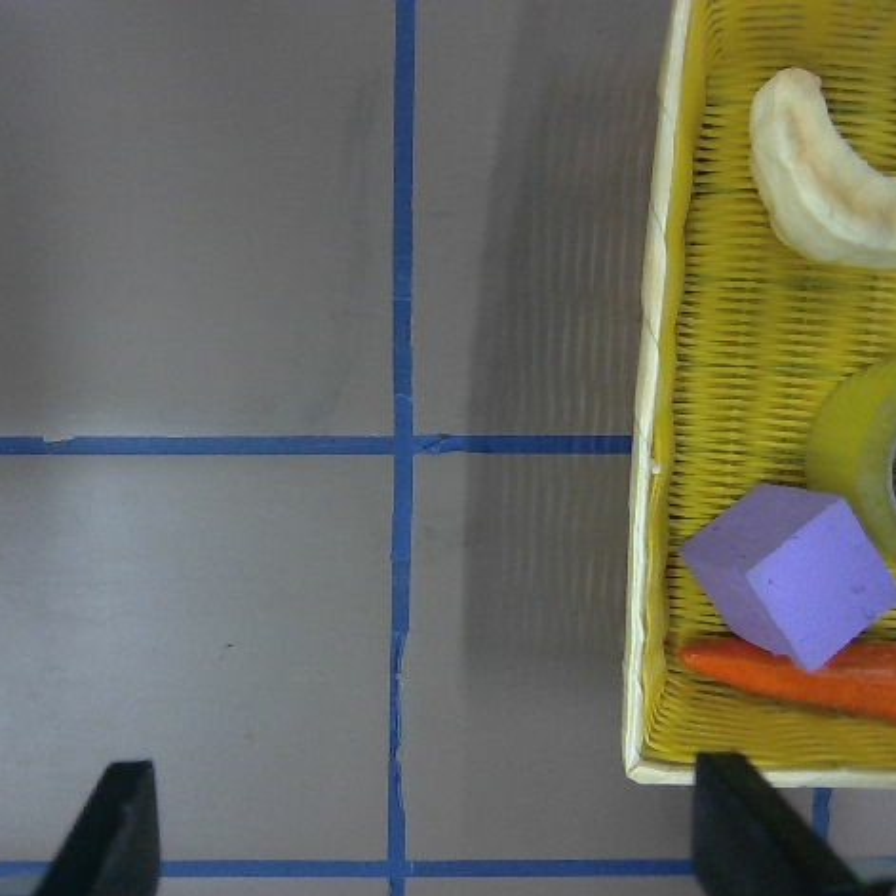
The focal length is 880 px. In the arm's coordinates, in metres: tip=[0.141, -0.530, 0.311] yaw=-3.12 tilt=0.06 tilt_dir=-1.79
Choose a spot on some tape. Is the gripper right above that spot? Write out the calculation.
Tape: pixel (868, 413)
Spot straight below the gripper: (373, 540)
Offset right in the image ≈ 0.234 m
Offset up in the image ≈ 0.063 m
Image right, in the arm's axes = (cos(yaw), sin(yaw)) = (cos(-3.12), sin(-3.12)) = (-1.000, -0.022)
Image up, in the arm's axes = (-sin(yaw), cos(yaw)) = (0.022, -1.000)
Move = offset right * image right + offset up * image up = 0.234 * (-1.000, -0.022) + 0.063 * (0.022, -1.000) = (-0.233, -0.068) m
Goal = tip + move = (0.141, -0.530) + (-0.233, -0.068) = (-0.092, -0.598) m
Distance to move = sqrt((-0.233)^2 + (-0.068)^2) = 0.243 m
Lined up (within 0.02 m)? 0.243 >= 0.02, so no
